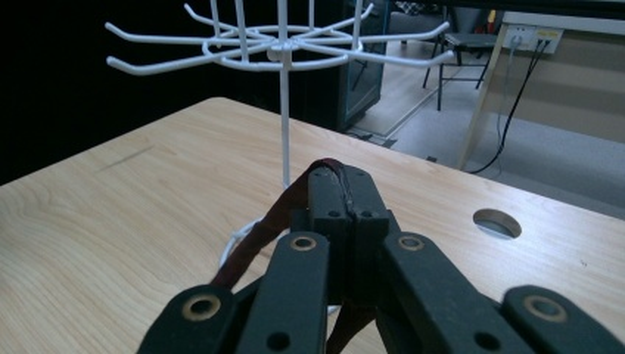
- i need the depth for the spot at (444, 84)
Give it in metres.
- Looks like 2.568 m.
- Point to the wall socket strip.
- (534, 36)
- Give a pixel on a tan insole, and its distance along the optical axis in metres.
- I can't tell, because I don't see any tan insole.
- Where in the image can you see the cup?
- I don't see the cup anywhere in the frame.
